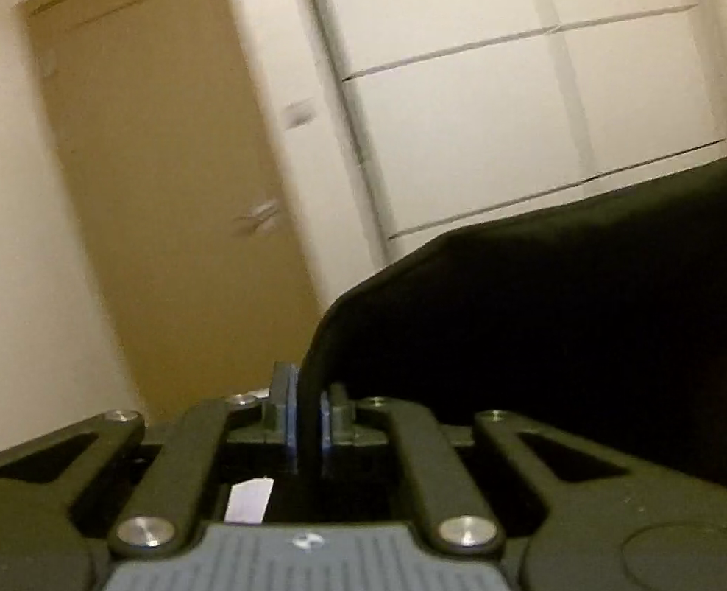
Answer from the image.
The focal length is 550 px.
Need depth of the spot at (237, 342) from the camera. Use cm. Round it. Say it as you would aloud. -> Two hundred fifty-one centimetres.
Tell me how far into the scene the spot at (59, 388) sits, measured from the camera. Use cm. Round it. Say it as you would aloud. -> One hundred ninety-four centimetres.
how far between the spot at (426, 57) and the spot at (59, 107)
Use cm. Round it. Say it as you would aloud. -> One hundred seventy-four centimetres.
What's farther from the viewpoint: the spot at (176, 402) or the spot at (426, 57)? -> The spot at (176, 402).
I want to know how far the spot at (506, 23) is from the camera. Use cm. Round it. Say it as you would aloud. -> Two hundred eight centimetres.
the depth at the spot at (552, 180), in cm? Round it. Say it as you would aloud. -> Two hundred twenty-four centimetres.
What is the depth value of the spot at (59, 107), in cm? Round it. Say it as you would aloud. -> Two hundred twenty-three centimetres.
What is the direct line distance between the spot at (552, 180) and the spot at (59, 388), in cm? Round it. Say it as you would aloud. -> Two hundred twenty-three centimetres.
